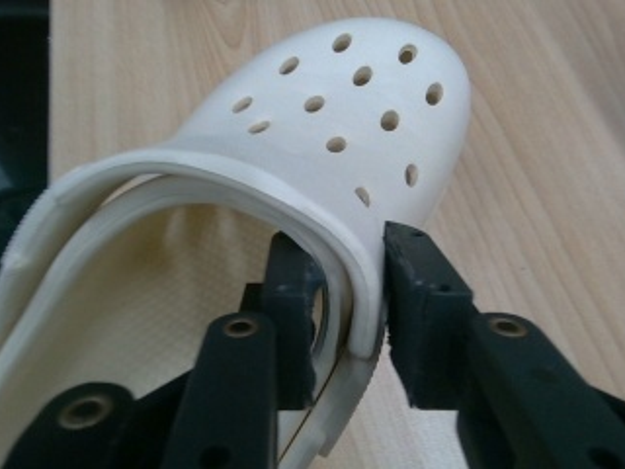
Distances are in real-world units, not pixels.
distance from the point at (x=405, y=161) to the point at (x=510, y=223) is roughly four inches
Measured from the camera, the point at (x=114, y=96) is nine inches away.
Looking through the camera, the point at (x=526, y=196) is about eight inches away.
